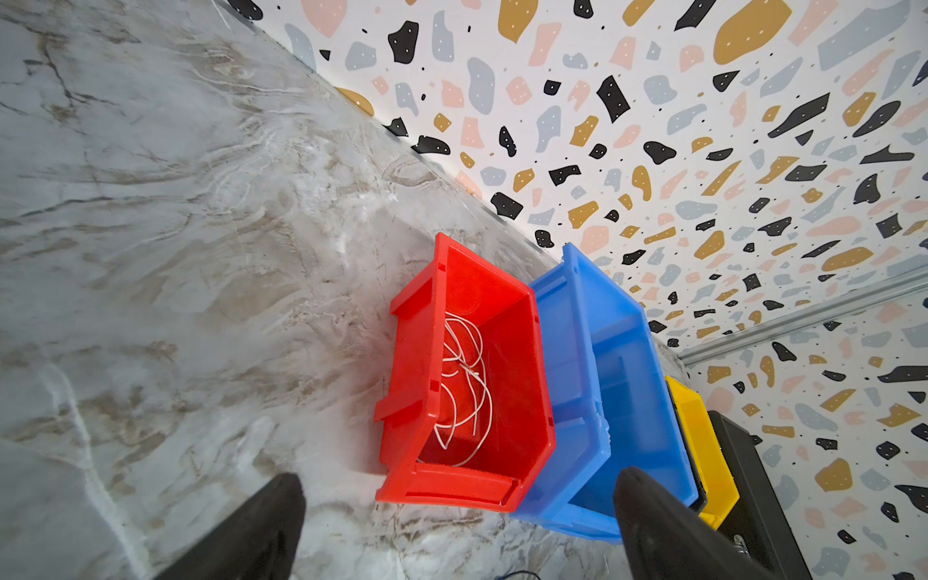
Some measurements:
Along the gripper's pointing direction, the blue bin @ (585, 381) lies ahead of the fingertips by 14.0cm.
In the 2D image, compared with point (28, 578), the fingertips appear higher.
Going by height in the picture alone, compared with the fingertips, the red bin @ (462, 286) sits higher.
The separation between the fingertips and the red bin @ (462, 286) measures 22.2cm.
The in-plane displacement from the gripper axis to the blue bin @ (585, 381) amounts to 10.0cm right and 8.1cm down.
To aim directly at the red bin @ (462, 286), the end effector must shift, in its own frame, down.
